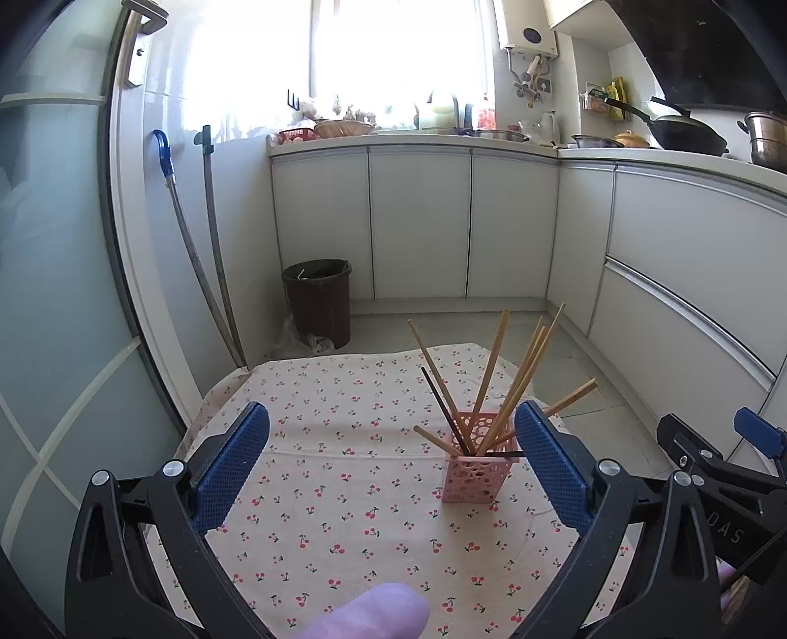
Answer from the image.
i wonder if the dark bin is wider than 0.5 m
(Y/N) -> N
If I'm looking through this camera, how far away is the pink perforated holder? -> 0.287 m
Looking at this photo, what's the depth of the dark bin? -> 0.997 m
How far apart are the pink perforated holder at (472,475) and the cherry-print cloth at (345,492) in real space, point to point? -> 0.164 m
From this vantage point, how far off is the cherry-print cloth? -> 0.339 m
